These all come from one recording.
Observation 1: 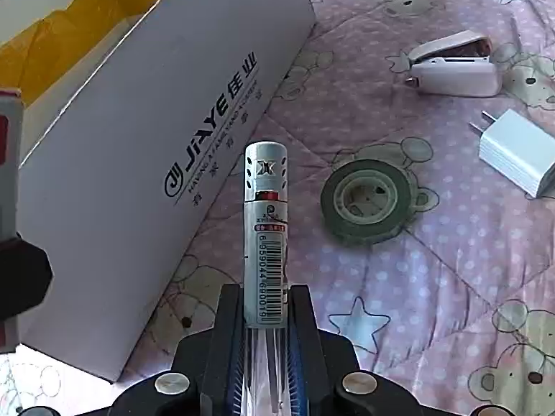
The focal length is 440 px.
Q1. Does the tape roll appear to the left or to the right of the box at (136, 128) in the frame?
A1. right

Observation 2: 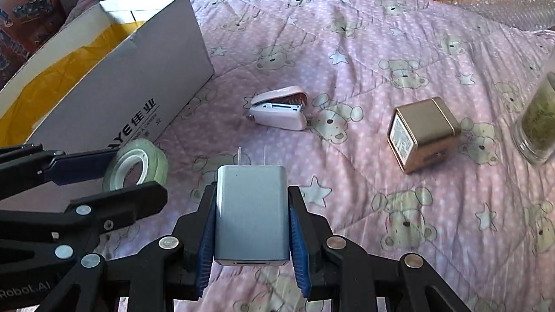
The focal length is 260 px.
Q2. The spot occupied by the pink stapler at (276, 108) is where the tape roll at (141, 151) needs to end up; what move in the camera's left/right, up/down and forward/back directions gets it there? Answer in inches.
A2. 3.6 inches right; 1.3 inches up; 4.5 inches forward

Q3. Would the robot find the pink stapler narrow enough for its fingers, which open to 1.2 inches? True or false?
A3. false

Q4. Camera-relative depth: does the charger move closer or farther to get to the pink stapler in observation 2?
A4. farther

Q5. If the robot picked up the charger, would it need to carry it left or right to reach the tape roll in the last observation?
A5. left

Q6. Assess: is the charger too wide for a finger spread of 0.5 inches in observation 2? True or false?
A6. true

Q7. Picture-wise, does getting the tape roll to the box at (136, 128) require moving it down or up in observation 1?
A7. up

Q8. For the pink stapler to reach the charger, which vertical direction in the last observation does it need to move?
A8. down

